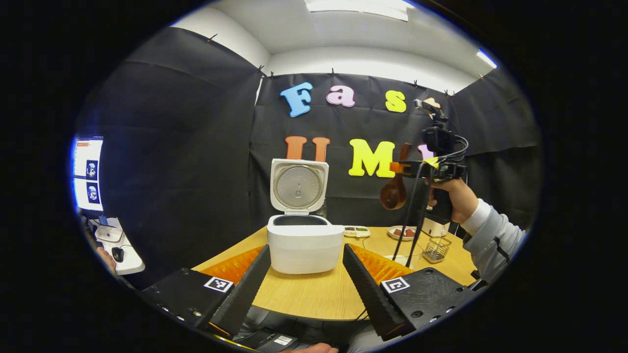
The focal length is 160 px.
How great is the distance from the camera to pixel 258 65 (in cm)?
100.5

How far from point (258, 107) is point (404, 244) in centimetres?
137.0

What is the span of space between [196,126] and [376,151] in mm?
1119

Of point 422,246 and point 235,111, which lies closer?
point 422,246

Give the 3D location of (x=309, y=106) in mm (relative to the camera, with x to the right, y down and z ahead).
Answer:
(-31, -601, 1037)

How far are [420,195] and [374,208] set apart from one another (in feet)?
1.176

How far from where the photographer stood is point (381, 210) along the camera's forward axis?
0.967 m

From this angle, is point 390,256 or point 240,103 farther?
point 240,103

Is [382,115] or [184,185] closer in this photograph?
[184,185]

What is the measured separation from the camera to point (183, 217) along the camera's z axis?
22.83 inches

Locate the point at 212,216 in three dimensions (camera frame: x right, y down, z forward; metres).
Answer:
(-0.594, 0.257, 0.753)

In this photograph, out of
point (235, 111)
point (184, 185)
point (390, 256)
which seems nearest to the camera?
point (390, 256)

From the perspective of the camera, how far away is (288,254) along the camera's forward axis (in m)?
0.360

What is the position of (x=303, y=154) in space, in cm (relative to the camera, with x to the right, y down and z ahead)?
(-7.1, -18.0, 103.6)

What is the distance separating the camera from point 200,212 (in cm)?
68.3

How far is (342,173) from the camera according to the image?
1.002 meters

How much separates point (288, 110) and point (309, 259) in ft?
3.561

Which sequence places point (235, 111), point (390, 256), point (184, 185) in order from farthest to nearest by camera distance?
point (235, 111) > point (184, 185) > point (390, 256)

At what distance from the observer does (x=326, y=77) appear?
101.9 centimetres

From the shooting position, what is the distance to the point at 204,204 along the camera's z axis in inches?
27.94

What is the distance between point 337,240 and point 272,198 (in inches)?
12.68

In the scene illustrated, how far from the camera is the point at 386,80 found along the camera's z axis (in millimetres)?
950

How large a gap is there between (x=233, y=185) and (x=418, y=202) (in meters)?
1.249
